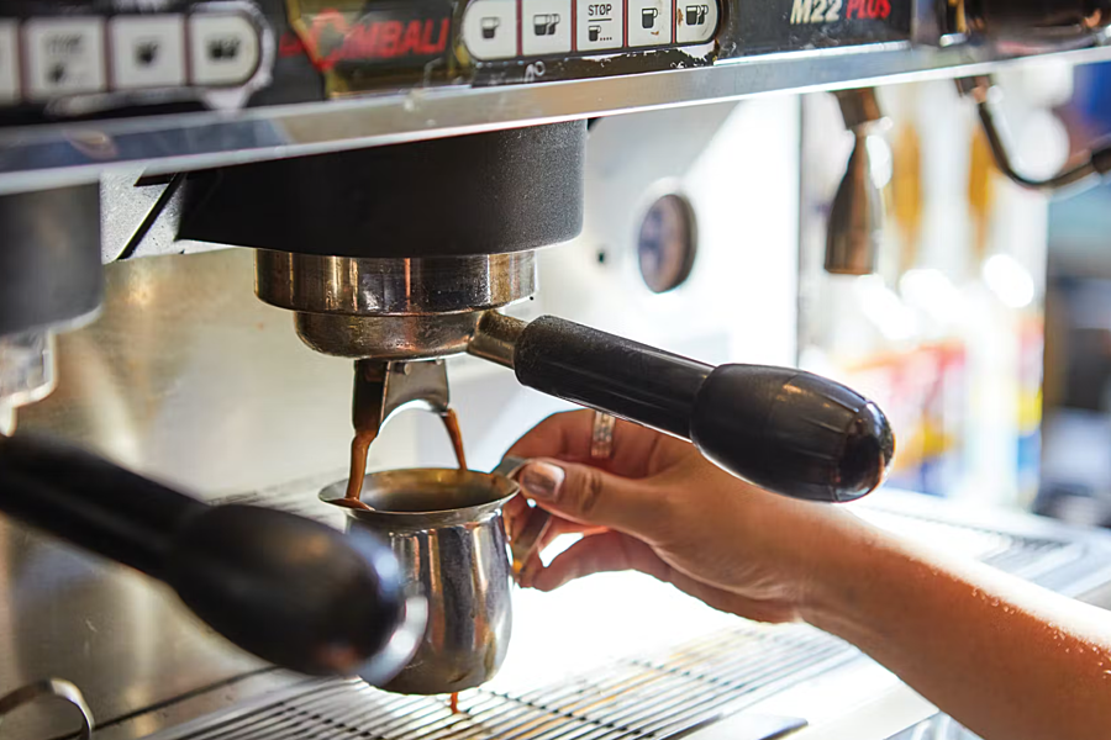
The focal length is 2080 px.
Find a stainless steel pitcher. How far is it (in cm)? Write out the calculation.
Pixel: (446, 566)
Edges: (424, 470), (473, 687)
Size in the image = sqrt((473 - 424)^2 + (687 - 470)^2) = 222 px
Real size: about 6.9 cm
Depth = focal length * real size / size in the image = 2080 * 6.9 / 222 = 64.6 cm
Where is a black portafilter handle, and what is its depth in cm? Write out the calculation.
Pixel: (720, 408)
Edges: (516, 342), (890, 460)
Size in the image = sqrt((890 - 516)^2 + (460 - 342)^2) = 392 px
Real size: about 10.1 cm
Depth = focal length * real size / size in the image = 2080 * 10.1 / 392 = 53.6 cm
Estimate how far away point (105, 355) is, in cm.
68.9
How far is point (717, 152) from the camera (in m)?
0.945
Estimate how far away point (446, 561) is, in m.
0.634
